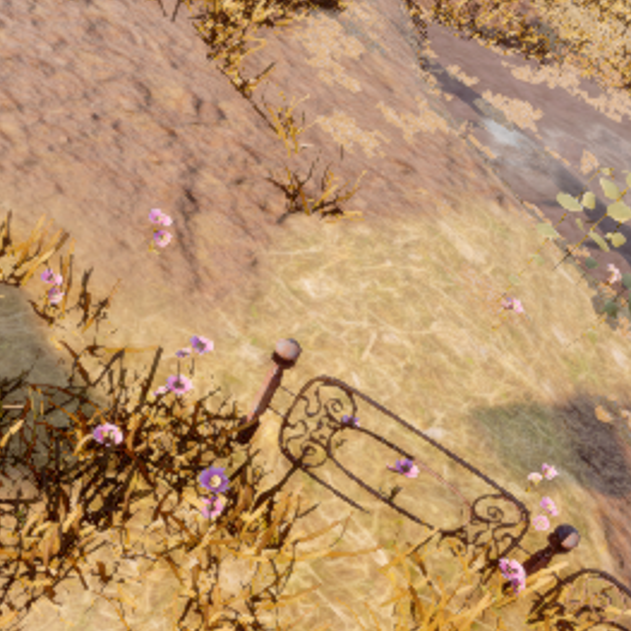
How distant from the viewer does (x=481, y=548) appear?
500 centimetres

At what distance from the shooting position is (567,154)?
13374mm

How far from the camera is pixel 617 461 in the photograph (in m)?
7.28

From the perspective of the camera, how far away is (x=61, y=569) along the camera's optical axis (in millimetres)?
3653

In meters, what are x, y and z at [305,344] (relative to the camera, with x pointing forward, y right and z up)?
(6.17, -0.07, -0.27)

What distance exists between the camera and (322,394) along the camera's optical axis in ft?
19.0

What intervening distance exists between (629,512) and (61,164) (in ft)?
18.9

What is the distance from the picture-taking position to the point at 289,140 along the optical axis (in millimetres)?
8559

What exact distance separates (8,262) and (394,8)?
32.5 feet

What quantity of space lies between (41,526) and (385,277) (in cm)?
439

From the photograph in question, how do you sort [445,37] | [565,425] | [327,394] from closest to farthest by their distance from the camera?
[327,394], [565,425], [445,37]

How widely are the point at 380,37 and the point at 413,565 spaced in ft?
30.9

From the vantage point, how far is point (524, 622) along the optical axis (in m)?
4.51

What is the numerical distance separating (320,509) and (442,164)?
6.02m

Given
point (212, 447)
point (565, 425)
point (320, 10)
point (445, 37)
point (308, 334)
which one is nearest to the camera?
point (212, 447)

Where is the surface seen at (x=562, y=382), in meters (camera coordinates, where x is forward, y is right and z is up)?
(7.74, 2.50, -0.72)

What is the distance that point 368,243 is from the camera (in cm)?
768

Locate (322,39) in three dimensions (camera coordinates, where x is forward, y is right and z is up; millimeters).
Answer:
(10972, 103, 3475)

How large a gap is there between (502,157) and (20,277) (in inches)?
335

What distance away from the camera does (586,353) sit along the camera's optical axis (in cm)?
854

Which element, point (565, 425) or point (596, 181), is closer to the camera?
point (565, 425)

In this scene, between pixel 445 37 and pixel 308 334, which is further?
pixel 445 37

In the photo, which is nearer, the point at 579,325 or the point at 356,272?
the point at 356,272
